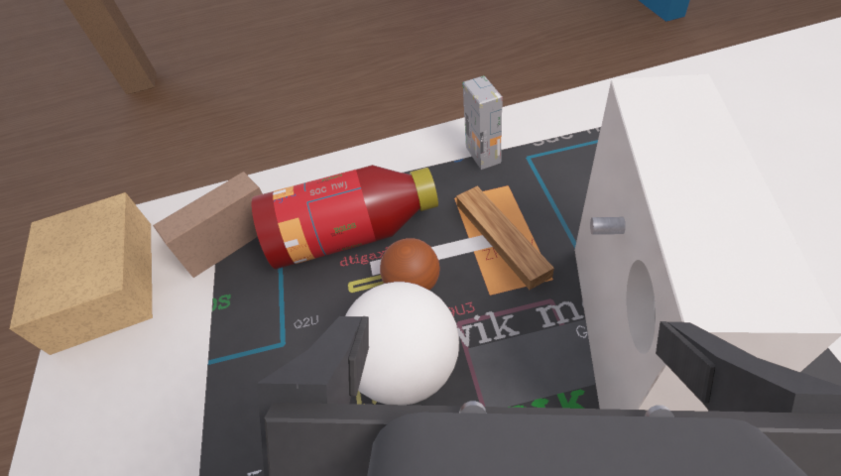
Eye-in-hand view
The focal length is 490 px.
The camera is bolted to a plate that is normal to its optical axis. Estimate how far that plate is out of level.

around 40°

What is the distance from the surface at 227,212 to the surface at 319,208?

around 3 in

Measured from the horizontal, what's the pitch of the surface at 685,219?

around 0°

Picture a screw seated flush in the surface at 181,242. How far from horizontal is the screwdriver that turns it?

around 0°

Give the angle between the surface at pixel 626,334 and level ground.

around 88°

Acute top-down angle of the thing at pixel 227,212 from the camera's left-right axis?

around 41°

